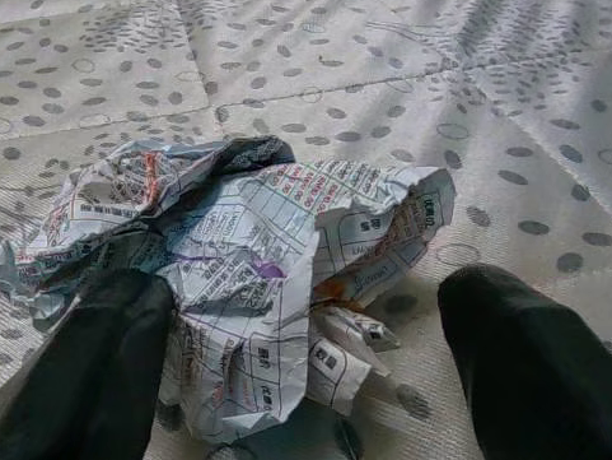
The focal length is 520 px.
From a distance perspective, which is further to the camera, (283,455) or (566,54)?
(566,54)

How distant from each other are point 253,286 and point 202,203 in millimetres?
28

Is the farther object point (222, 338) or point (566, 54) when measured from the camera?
point (566, 54)

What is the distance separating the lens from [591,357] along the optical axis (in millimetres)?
68

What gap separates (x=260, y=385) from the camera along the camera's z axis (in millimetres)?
89

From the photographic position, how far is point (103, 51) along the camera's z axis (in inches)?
8.29

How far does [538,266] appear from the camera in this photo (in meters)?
0.13

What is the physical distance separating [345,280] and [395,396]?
0.083 ft

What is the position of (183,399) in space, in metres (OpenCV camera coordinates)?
(-0.023, 0.032, 0.095)

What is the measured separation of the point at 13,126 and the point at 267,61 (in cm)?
9.6

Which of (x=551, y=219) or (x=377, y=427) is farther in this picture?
(x=551, y=219)

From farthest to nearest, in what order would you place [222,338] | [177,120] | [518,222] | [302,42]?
1. [302,42]
2. [177,120]
3. [518,222]
4. [222,338]

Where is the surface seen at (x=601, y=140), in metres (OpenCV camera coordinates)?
(0.091, -0.027, 0.168)

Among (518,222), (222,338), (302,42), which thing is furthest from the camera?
(302,42)

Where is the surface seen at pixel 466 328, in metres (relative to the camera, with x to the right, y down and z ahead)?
(0.029, 0.018, 0.096)

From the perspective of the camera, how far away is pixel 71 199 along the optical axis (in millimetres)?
106

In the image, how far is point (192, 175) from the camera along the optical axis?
11.2cm

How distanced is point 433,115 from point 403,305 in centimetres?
8.3

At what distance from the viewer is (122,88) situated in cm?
19.1

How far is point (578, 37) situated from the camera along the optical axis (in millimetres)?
217

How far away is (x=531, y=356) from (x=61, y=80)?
0.622ft

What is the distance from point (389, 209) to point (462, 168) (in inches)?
2.52

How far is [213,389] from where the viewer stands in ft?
0.30
